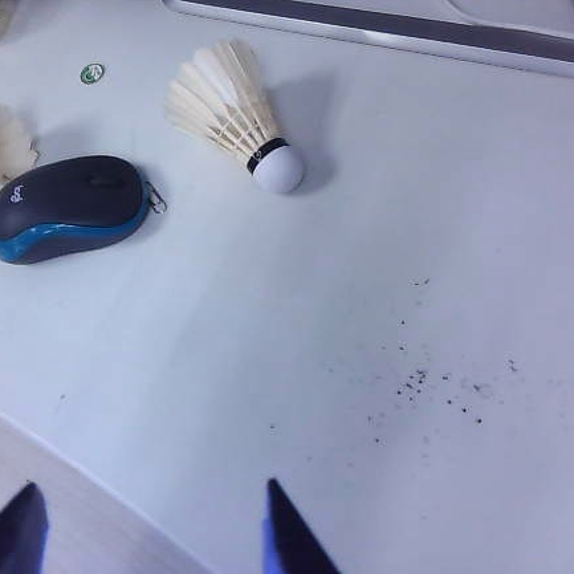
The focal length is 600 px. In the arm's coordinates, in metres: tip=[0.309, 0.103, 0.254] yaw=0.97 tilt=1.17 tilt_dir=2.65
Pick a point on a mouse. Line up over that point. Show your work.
Mouse: pixel (69, 206)
Where the gripper would land: below the picture
Error right in the picture: about -0.115 m
Error up in the picture: about 0.187 m
Picture right, in the arm's axes = (cos(yaw), sin(yaw)) = (cos(0.97), sin(0.97)) = (0.565, 0.825)
Picture up, in the arm's axes = (-sin(yaw), cos(yaw)) = (-0.825, 0.565)
Move = error right * picture right + error up * picture up = -0.115 * (0.565, 0.825) + 0.187 * (-0.825, 0.565) = (-0.219, 0.011) m
New position = tip + move = (0.309, 0.103) + (-0.219, 0.011) = (0.090, 0.114) m
Length of the move = sqrt((-0.219)^2 + 0.011^2) = 0.219 m
Lined up to begin with (within 0.02 m)? 0.219 >= 0.02, so no
